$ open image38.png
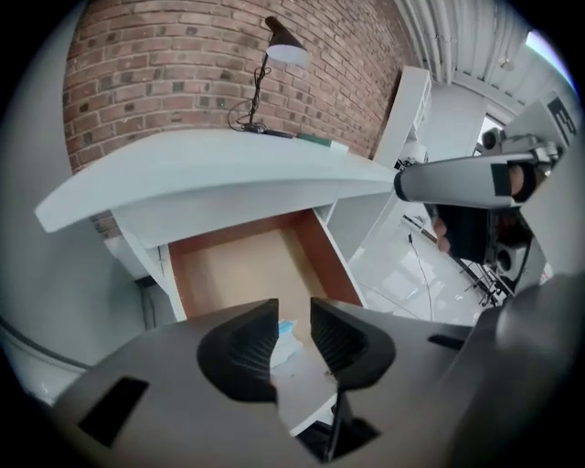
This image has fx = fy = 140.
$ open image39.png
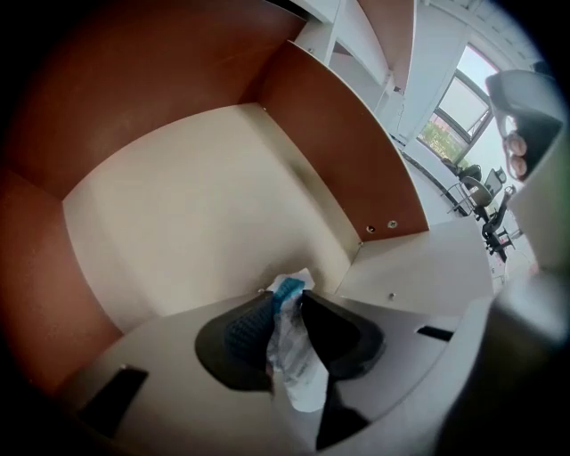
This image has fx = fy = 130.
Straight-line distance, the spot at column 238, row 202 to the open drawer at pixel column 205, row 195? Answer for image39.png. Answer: around 28 mm
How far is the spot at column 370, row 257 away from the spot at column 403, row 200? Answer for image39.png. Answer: around 76 mm
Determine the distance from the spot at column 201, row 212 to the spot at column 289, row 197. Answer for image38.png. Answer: around 109 mm
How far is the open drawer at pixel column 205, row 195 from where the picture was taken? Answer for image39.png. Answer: around 98 mm
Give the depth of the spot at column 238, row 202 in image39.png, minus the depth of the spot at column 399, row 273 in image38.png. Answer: -903 mm
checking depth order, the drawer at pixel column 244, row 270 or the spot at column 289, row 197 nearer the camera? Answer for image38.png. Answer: the spot at column 289, row 197
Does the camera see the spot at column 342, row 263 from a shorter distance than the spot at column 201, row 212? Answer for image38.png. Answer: nope
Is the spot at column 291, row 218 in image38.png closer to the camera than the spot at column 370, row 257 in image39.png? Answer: nope
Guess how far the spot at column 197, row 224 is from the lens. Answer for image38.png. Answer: around 122 mm
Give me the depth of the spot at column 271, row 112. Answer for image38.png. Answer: around 500 mm
